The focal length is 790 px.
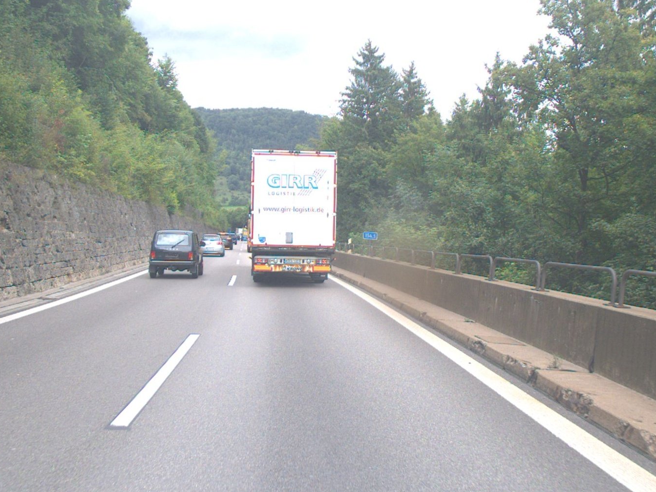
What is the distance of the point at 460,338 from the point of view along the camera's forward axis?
469 inches

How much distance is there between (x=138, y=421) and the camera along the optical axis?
647 cm

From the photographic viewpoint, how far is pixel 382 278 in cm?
2493

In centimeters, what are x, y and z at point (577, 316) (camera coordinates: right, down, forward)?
(294, 80, 936)

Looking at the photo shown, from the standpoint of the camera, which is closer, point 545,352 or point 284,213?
point 545,352

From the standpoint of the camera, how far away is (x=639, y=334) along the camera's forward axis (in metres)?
7.74

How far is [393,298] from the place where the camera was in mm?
18773

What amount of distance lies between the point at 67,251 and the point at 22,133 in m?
3.62

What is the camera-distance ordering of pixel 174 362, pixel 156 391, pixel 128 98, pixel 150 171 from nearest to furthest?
pixel 156 391 → pixel 174 362 → pixel 150 171 → pixel 128 98

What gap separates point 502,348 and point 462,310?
4.82 m

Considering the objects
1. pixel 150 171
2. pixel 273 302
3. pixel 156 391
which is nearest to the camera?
pixel 156 391

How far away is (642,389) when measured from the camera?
754cm

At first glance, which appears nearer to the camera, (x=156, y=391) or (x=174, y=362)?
(x=156, y=391)

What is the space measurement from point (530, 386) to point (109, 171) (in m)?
30.2

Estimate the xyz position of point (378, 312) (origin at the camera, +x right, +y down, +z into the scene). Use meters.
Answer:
(1.03, 1.30, 16.18)

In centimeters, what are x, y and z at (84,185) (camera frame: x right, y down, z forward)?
(-861, -203, 2771)

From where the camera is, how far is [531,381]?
8.60m

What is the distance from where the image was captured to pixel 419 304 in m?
16.5

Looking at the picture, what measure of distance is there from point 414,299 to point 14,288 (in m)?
9.10

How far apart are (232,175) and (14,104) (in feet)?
19.9

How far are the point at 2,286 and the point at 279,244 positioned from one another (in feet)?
27.0

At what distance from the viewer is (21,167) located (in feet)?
66.7

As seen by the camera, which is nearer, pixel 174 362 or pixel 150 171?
pixel 174 362
